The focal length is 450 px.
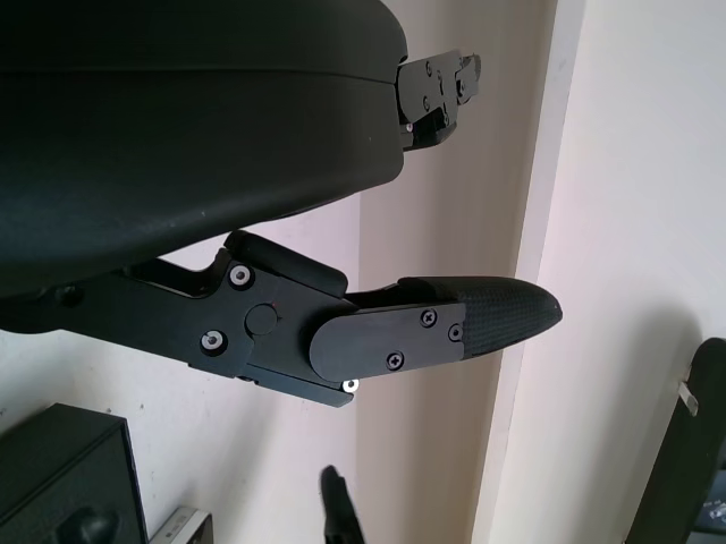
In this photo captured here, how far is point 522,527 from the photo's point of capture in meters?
0.476

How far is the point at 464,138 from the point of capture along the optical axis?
391 millimetres

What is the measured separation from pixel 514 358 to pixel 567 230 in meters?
0.116

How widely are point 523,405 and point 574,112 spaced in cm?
26.8

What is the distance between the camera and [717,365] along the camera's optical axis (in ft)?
1.124

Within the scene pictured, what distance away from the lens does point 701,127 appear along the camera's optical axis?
32.9cm

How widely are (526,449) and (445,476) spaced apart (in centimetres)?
10.1

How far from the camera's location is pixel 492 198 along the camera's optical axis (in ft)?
1.315

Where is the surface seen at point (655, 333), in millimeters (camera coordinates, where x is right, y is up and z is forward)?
(254, -57, 383)

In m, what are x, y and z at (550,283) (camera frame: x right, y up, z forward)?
(0.165, -0.014, 0.387)

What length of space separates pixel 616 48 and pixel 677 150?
9.1 cm

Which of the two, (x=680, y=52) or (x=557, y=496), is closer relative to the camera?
(x=680, y=52)

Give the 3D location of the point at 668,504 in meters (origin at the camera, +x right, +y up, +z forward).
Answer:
(0.271, -0.210, 0.390)

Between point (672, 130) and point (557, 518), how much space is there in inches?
15.39

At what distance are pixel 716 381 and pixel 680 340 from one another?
0.146 ft

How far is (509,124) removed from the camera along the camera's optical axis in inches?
14.75

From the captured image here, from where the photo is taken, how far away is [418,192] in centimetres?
41.9

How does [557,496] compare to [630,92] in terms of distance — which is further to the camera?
[557,496]

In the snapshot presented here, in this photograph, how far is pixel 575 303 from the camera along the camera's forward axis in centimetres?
38.8

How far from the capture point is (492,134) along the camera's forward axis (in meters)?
0.383
